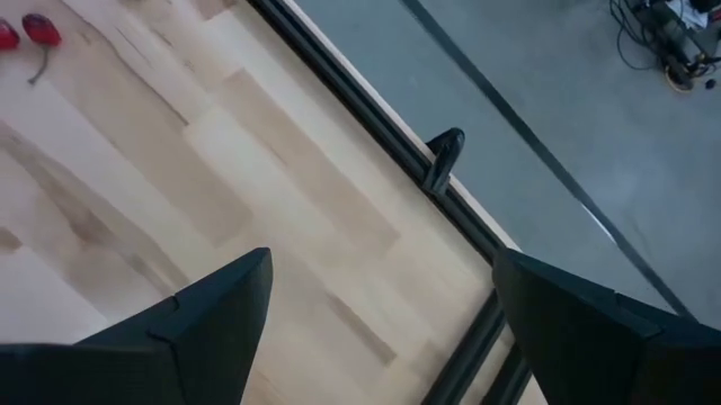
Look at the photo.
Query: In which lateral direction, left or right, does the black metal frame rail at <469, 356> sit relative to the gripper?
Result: right
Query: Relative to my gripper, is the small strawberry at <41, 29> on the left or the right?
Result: left
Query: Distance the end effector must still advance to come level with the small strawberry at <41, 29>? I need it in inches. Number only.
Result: 8.2
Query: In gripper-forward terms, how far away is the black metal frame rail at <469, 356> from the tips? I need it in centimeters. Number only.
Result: 18.0
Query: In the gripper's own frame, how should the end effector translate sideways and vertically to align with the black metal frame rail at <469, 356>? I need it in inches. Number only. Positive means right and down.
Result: [3.7, 8.2]
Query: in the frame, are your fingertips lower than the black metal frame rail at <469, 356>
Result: no
